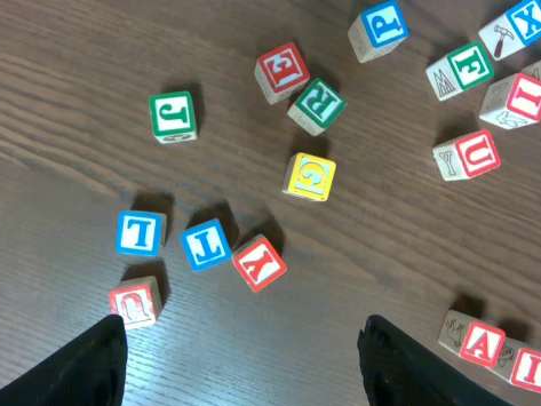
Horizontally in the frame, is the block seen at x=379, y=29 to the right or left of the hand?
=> right
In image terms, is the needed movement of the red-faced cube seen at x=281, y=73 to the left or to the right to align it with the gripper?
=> left
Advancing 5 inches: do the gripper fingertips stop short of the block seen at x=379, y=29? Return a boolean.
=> true
